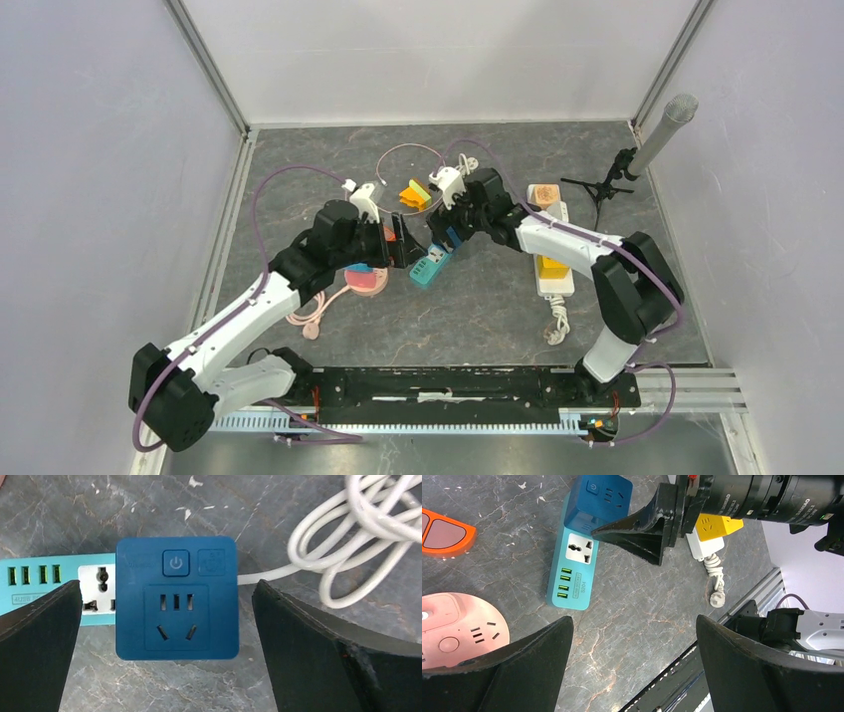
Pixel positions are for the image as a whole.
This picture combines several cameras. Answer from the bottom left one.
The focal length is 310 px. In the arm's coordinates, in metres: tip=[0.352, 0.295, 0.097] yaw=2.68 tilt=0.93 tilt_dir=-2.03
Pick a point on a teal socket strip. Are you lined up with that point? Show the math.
Teal socket strip: at (35, 582)
Spot straight below the gripper: (167, 585)
Gap right in the picture ≈ -0.092 m
Gap up in the picture ≈ -0.002 m
Picture right, in the arm's axes = (cos(yaw), sin(yaw)) = (cos(2.68), sin(2.68)) = (-0.895, 0.445)
Picture up, in the arm's axes = (-sin(yaw), cos(yaw)) = (-0.445, -0.895)
Move = gap right × picture right + gap up × picture up = -0.092 × (-0.895, 0.445) + (-0.002) × (-0.445, -0.895) = (0.083, -0.039) m
New position = tip + move = (0.352, 0.295) + (0.083, -0.039) = (0.435, 0.256) m
Length of the move = √(0.083² + (-0.039)²) = 0.092 m
Lined up (within 0.02 m)? 0.092 ≥ 0.02, so no
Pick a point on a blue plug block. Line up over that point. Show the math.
Blue plug block: at (176, 596)
Spot straight below the gripper: (167, 585)
Gap right in the picture ≈ 0.004 m
Gap up in the picture ≈ -0.004 m
Picture right, in the arm's axes = (cos(yaw), sin(yaw)) = (cos(2.68), sin(2.68)) = (-0.895, 0.445)
Picture up, in the arm's axes = (-sin(yaw), cos(yaw)) = (-0.445, -0.895)
Move = gap right × picture right + gap up × picture up = 0.004 × (-0.895, 0.445) + (-0.004) × (-0.445, -0.895) = (-0.002, 0.005) m
New position = tip + move = (0.352, 0.295) + (-0.002, 0.005) = (0.350, 0.300) m
Length of the move = √((-0.002)² + 0.005²) = 0.005 m
Already lined up (within 0.02 m)? 0.005 < 0.02, so yes
